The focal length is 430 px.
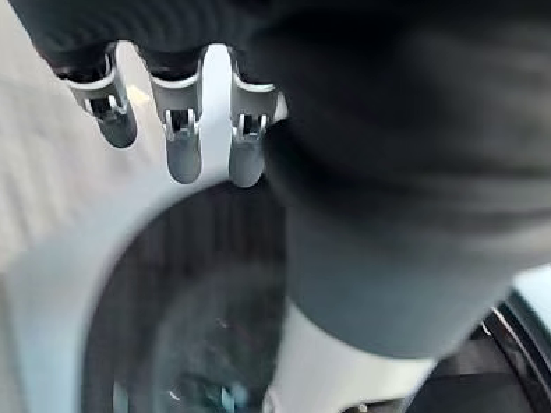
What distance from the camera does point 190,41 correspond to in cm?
8.1

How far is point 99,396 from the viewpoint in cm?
44.0

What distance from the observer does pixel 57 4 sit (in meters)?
0.076

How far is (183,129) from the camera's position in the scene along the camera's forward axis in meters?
0.161

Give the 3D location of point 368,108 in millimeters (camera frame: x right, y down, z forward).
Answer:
(12, -13, 64)

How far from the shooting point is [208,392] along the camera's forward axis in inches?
16.41

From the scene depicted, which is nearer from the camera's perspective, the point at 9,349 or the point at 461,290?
the point at 461,290

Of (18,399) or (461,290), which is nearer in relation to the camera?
(461,290)

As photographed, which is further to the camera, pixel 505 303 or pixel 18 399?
pixel 18 399

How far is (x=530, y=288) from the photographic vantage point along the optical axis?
0.268m

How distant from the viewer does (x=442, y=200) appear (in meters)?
0.070

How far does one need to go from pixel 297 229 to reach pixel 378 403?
0.050 m

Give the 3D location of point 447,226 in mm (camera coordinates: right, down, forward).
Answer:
(26, 3, 72)

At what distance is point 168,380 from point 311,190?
16.06 inches

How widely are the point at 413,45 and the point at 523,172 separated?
0.026 meters

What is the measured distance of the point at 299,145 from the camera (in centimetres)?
7.6

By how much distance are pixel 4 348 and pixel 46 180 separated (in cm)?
27.8
